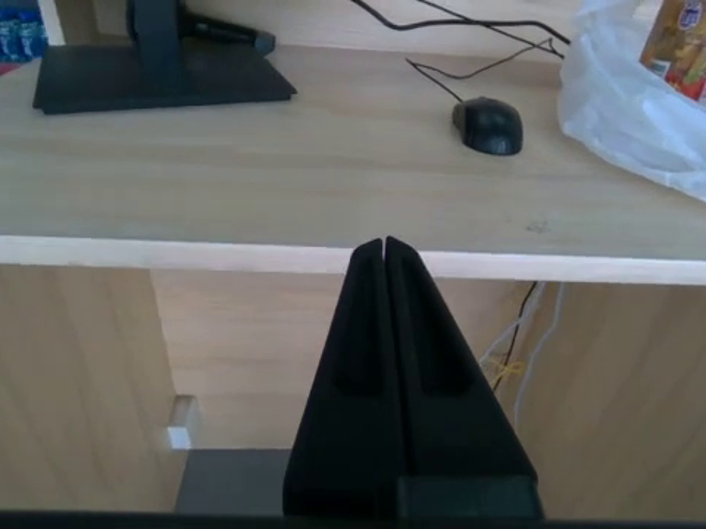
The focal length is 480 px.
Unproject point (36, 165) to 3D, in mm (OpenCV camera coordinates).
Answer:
(-208, -65, 306)

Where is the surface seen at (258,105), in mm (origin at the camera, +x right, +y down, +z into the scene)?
(-93, -153, 457)

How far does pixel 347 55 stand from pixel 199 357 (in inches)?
25.72

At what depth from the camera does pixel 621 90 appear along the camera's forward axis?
0.39 metres

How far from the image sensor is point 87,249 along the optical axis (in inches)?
9.59

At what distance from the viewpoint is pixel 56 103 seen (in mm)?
388

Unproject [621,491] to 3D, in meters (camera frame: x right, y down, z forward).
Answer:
(0.399, 0.340, 0.707)

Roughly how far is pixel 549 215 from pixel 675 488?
511 millimetres

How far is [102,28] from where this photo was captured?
1.925 feet

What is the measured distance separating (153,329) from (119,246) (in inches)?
26.39

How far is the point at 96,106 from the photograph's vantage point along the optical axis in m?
0.40

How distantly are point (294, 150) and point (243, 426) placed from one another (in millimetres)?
915

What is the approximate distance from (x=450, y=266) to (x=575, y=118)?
23.9 centimetres

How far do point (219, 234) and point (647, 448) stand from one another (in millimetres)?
677

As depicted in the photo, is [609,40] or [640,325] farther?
[640,325]

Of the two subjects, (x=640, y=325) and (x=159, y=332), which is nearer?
(x=640, y=325)

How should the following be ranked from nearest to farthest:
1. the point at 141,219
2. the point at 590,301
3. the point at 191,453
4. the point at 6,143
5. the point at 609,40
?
the point at 141,219 < the point at 6,143 < the point at 609,40 < the point at 590,301 < the point at 191,453

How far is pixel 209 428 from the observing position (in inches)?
43.86

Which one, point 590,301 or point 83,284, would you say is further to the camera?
point 590,301

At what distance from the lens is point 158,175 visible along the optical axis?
31.3cm

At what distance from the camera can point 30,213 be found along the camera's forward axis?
0.836ft

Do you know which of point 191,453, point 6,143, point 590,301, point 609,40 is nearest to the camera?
point 6,143

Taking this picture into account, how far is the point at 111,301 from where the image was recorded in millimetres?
678
